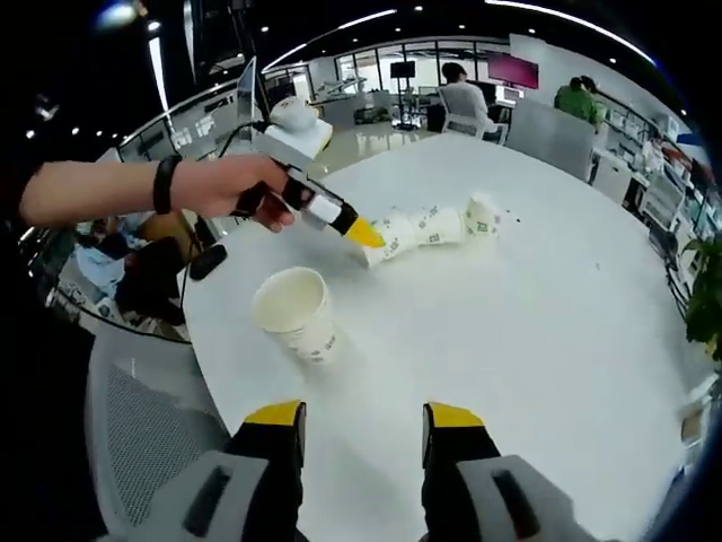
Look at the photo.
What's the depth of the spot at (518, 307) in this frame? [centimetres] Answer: 27.4 cm
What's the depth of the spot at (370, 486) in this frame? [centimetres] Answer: 17.0 cm
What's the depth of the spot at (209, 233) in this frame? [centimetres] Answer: 170.7 cm
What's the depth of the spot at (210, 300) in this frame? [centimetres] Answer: 36.7 cm
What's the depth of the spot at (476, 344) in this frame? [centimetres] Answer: 25.3 cm
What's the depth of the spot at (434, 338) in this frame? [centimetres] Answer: 26.8 cm
